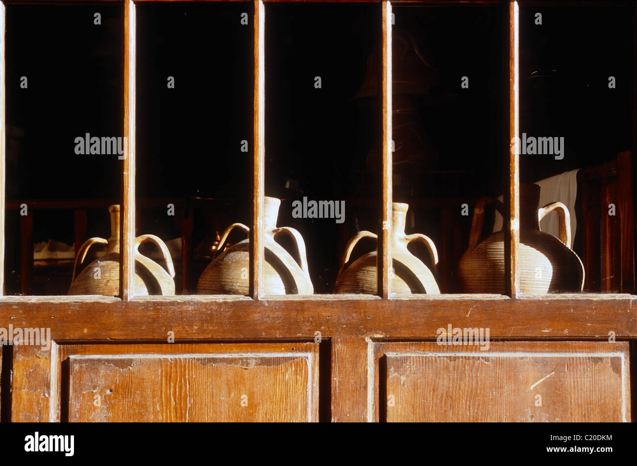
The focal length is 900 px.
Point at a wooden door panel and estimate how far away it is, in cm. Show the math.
Pixel: (174, 383)
Endpoints: (14, 385), (317, 381)
Apparent size = √((317 − 14)² + (385 − 381)²) = 303 px
Physical size ≈ 59.6 cm
Distance = focal length × physical size ÷ apparent size = 900 × 59.6 ÷ 303 = 177.0 cm
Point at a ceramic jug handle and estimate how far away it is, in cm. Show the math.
Pixel: (480, 219)
Endpoints: (467, 250), (493, 197)
Apparent size = √((493 − 467)² + (250 − 197)²) = 59 px
Physical size ≈ 12.9 cm
Distance = focal length × physical size ÷ apparent size = 900 × 12.9 ÷ 59 = 196.8 cm
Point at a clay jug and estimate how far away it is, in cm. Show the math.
Pixel: (532, 251)
Endpoints: (462, 255), (571, 249)
Apparent size = √((571 − 462)² + (255 − 249)²) = 109 px
Physical size ≈ 22.6 cm
Distance = focal length × physical size ÷ apparent size = 900 × 22.6 ÷ 109 = 186.6 cm
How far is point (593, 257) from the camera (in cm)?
215.9
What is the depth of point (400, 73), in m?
2.428
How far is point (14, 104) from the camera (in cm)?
288.4
